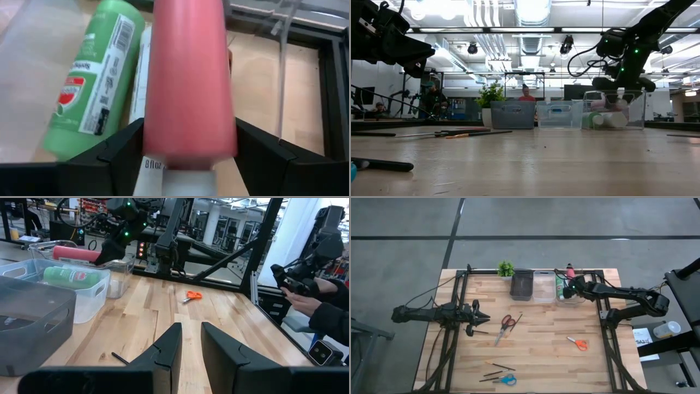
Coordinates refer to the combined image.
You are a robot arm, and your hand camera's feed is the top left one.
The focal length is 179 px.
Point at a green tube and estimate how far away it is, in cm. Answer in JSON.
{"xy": [90, 87], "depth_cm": 13.1}
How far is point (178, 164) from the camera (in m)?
0.08
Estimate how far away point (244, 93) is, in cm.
19.1
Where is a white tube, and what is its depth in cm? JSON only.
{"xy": [143, 65], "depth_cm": 14.2}
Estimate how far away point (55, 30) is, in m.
0.21
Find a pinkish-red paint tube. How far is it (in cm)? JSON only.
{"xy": [190, 76], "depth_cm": 8.4}
